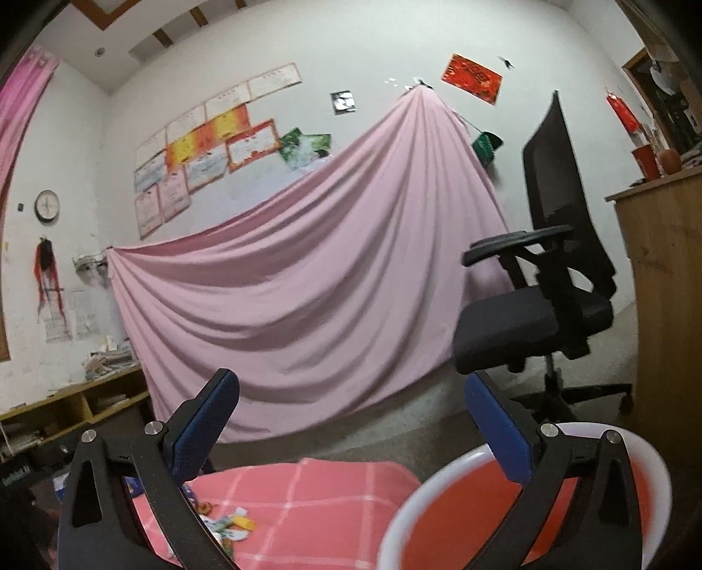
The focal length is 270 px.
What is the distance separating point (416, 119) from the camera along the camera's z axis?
1.008m

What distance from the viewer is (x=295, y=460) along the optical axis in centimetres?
110.6

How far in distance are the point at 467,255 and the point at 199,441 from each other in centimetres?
43.7

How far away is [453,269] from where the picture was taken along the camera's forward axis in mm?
991

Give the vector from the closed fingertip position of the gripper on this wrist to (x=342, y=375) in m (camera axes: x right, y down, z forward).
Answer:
(-0.025, 0.286, 0.880)

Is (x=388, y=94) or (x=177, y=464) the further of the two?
(x=388, y=94)

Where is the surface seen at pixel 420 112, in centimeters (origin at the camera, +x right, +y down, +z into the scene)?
(32.9, -82.4, 100.2)

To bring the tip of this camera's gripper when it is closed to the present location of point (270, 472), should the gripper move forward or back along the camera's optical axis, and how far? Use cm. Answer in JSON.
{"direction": "forward", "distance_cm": 20.0}

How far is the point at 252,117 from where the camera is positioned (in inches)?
42.99

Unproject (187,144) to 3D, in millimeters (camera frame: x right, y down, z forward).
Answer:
(-881, -808, 1112)

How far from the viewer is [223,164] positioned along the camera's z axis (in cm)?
110.2

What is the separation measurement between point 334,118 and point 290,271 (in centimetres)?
74.9

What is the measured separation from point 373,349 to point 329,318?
207mm

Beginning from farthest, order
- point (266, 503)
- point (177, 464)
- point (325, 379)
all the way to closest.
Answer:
point (325, 379)
point (266, 503)
point (177, 464)

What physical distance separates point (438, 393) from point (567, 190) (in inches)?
36.52

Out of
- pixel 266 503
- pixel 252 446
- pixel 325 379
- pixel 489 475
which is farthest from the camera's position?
pixel 252 446

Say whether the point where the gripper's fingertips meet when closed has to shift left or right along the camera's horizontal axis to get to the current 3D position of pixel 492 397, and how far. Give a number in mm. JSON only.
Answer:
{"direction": "right", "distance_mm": 52}

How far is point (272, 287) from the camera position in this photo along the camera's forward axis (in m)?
1.050

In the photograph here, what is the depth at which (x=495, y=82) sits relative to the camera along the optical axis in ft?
3.336

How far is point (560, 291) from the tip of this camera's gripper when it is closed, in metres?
0.443

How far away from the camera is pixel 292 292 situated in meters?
1.028

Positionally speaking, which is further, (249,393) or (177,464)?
(249,393)

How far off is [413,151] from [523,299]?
2.451 feet

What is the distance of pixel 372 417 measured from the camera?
1085 mm

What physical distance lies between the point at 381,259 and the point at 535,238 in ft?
2.261

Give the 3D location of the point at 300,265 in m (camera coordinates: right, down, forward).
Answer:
(-0.189, -0.107, 1.051)
